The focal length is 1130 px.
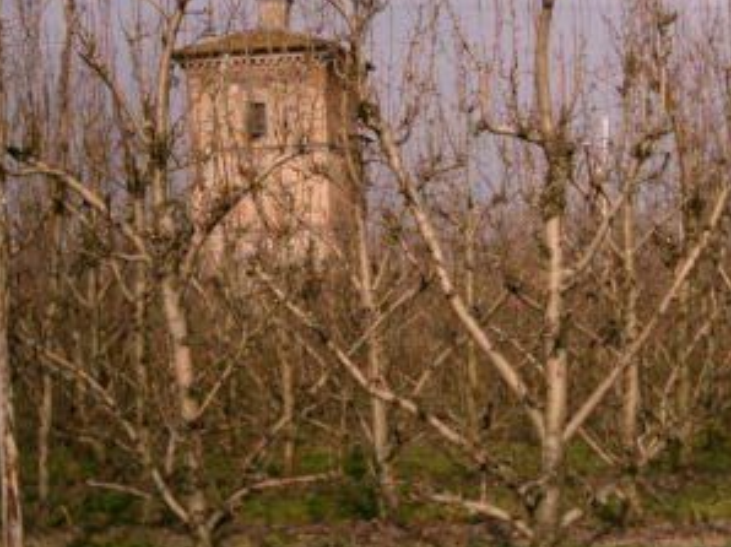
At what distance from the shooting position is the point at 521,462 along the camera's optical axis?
597 inches

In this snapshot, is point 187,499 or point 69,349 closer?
point 187,499

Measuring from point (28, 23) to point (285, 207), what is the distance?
345cm

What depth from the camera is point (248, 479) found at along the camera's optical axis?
30.9 ft

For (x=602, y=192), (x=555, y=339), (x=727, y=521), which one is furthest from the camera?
(x=727, y=521)

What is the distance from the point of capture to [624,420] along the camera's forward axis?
1246 cm

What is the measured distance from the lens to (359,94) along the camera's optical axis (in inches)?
336

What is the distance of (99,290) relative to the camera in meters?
15.3

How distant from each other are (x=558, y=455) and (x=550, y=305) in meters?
1.06

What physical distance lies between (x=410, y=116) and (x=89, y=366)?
18.6ft

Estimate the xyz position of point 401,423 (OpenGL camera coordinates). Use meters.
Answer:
(0.45, -1.80, -14.01)

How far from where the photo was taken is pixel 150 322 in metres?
14.6

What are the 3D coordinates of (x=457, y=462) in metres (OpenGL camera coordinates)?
(1.18, -2.38, -14.59)

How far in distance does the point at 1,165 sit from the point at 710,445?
38.3ft

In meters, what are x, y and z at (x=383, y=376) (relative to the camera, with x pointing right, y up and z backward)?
(0.22, -1.14, -12.88)

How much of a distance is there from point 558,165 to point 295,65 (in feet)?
10.5

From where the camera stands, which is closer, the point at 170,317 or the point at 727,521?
the point at 170,317

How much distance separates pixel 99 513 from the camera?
44.4ft

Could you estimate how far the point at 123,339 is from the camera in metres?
16.8

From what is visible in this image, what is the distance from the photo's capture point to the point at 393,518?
12.0 meters

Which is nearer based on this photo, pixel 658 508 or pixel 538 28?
pixel 538 28

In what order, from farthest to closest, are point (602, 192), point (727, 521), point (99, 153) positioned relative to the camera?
point (99, 153)
point (727, 521)
point (602, 192)

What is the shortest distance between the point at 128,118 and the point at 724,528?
676cm
